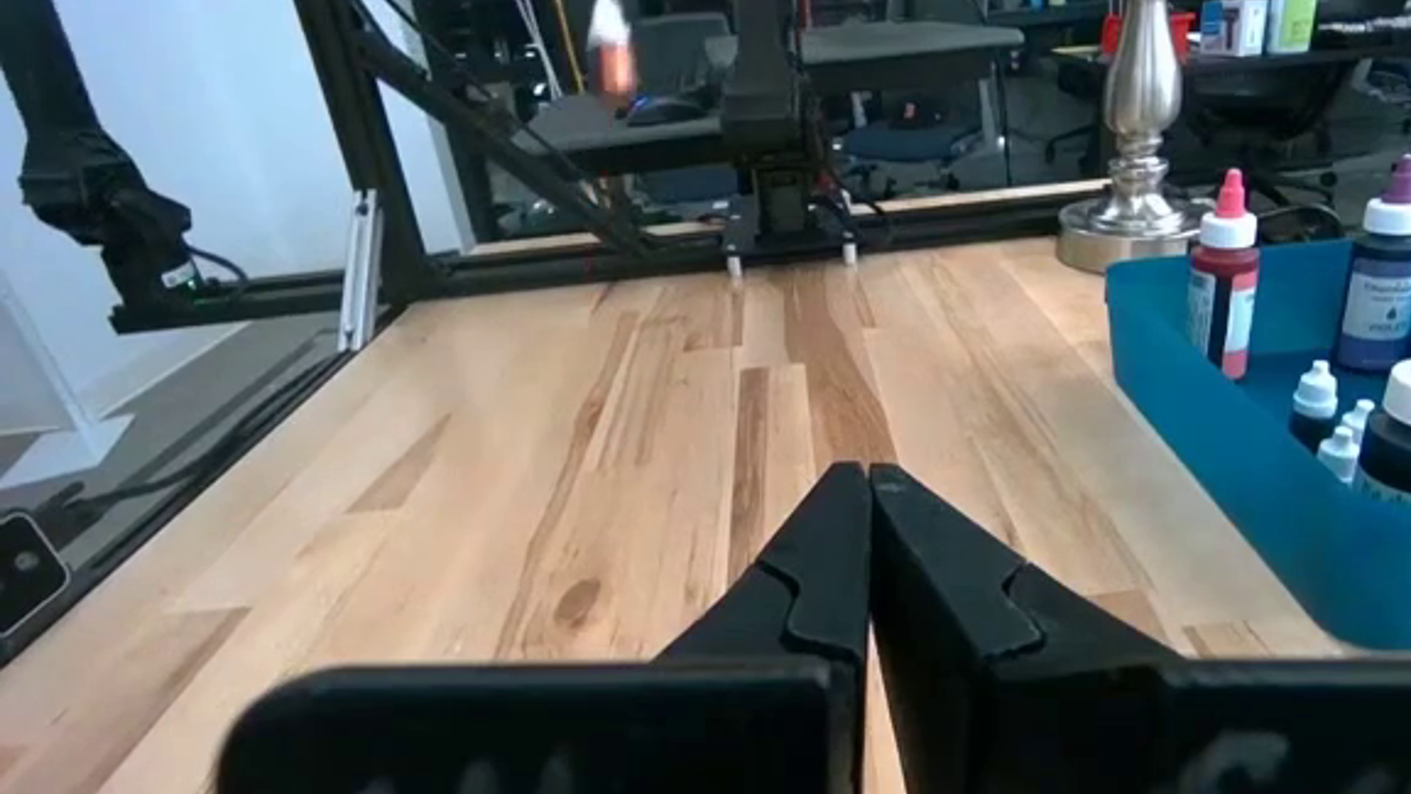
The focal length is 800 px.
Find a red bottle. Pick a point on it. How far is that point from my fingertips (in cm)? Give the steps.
Where the fingertips would meet: pixel (872, 493), depth ~ 10.9 cm
Red bottle: pixel (1221, 290), depth ~ 44.0 cm
Ahead = object depth - fingertip depth = 44.0 - 10.9 = 33.1 cm
Right of the fingertips ~ 22.6 cm
Down from the fingertips ~ -5.6 cm
Distance = sqrt(ahead**2 + right**2 + down**2) = sqrt(33.1**2 + 22.6**2 + (-5.6)**2) = 40.5 cm
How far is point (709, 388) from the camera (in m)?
0.528
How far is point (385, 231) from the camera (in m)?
0.720
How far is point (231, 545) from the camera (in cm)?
41.9
